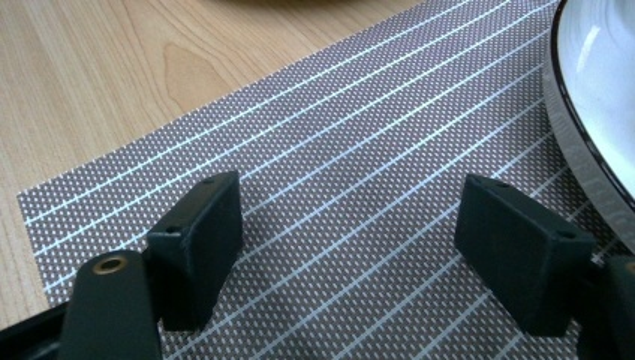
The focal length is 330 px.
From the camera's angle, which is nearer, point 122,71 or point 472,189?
point 472,189

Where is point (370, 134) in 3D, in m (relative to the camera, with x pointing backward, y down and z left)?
(-0.125, -0.017, -0.021)

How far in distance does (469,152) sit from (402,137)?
0.083ft

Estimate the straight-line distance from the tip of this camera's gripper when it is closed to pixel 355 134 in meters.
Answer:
0.027

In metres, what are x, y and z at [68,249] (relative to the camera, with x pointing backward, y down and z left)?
(-0.103, 0.022, 0.079)

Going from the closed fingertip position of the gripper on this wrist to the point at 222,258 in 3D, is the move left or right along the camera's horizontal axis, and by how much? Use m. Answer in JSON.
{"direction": "left", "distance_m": 0.031}

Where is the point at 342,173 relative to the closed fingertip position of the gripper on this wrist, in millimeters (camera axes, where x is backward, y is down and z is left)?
(-4, -9, 0)

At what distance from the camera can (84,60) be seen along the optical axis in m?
0.145

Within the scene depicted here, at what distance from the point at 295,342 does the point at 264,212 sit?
41 mm

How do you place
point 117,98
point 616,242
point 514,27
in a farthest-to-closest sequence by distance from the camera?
point 514,27, point 117,98, point 616,242

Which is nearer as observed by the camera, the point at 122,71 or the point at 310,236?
the point at 310,236

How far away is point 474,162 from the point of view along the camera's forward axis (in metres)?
0.119

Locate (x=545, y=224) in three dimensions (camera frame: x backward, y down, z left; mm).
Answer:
(-64, 9, -45)

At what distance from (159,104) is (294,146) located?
0.059 meters

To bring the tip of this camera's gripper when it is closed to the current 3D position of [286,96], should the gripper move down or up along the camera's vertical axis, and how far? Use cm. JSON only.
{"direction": "up", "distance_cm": 4.1}

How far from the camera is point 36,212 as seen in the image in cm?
10.9

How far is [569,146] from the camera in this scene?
0.092m

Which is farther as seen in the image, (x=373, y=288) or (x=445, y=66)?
(x=445, y=66)

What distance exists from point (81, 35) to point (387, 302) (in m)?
0.178

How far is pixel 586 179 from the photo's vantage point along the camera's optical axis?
87 millimetres

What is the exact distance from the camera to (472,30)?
0.508ft

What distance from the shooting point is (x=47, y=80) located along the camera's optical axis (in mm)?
138

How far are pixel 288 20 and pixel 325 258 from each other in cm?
11.8

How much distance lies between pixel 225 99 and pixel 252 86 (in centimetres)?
1.3

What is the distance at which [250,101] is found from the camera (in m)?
0.133

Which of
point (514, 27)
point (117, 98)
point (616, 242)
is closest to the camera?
point (616, 242)

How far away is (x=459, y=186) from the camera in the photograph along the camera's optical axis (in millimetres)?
114
